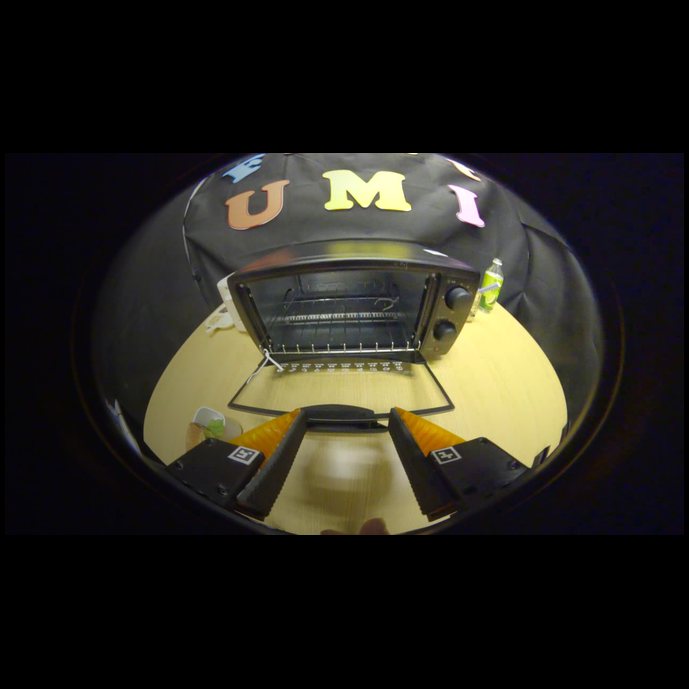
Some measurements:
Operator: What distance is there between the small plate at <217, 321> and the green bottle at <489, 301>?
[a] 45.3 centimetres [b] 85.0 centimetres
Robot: b
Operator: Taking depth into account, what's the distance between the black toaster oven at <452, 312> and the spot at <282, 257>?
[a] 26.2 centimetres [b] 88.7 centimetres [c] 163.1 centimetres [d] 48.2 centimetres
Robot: a
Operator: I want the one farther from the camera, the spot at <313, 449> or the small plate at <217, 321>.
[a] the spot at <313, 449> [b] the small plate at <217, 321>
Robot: b
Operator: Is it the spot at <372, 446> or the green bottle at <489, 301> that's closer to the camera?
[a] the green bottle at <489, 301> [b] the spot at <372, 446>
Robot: b
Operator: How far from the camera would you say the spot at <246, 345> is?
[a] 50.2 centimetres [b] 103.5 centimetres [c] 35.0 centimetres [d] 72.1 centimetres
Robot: c
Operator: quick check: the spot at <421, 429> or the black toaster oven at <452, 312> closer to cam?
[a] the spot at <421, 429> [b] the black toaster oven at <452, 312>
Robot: a
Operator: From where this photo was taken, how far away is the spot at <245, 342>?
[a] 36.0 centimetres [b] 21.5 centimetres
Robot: a
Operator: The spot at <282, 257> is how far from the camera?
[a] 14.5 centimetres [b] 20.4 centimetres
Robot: b
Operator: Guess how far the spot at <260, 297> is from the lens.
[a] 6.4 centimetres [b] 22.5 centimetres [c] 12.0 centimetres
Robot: b
